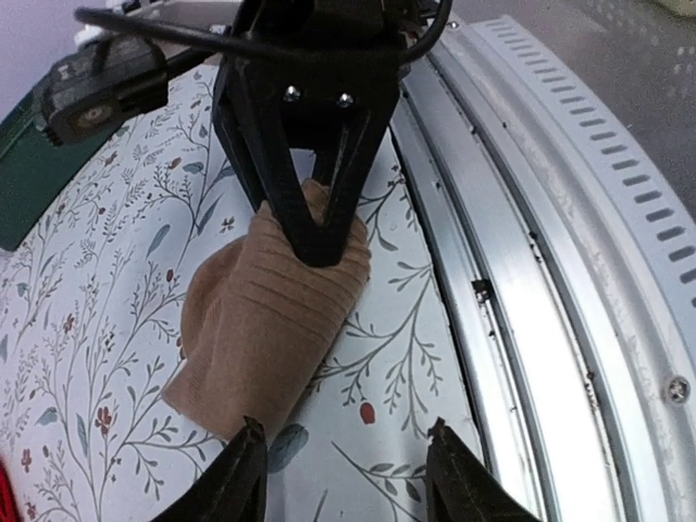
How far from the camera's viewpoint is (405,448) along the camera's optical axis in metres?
0.119

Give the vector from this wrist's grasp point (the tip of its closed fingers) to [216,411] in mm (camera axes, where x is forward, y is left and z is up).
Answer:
(10, 40, 4)

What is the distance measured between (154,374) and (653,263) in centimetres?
23.8

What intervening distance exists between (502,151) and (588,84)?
0.291 ft

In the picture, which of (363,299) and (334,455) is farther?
(363,299)

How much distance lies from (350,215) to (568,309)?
0.305 ft

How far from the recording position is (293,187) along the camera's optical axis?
128mm

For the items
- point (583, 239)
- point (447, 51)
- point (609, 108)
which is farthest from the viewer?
point (447, 51)

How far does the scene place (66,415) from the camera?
168 millimetres

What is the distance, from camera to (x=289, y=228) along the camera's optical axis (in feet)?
0.422

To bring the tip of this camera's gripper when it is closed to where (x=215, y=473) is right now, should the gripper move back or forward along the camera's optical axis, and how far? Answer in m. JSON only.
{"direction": "back", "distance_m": 0.027}

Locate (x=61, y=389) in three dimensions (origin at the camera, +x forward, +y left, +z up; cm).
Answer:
(17.9, 18.2, -8.6)

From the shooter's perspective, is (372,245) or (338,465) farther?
(372,245)

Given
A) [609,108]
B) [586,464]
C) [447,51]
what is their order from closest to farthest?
[586,464], [609,108], [447,51]

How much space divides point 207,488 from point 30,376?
0.246 metres

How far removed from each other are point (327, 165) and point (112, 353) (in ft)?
0.528

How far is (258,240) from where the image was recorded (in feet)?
0.430

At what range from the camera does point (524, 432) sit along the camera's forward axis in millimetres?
109

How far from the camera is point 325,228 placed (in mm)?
135

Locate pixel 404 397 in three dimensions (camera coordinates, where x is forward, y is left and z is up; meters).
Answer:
(0.129, -0.022, -0.052)

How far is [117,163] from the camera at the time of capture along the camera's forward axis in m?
0.296

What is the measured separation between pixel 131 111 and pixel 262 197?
0.065 m

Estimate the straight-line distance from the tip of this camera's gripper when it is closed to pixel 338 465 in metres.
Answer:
0.038

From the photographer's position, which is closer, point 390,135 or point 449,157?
point 449,157

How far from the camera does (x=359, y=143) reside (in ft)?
0.453

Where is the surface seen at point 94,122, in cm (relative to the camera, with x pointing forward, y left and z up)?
(11.1, 9.4, 5.0)

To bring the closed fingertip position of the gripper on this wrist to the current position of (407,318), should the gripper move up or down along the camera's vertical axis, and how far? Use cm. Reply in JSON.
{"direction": "up", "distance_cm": 2.7}
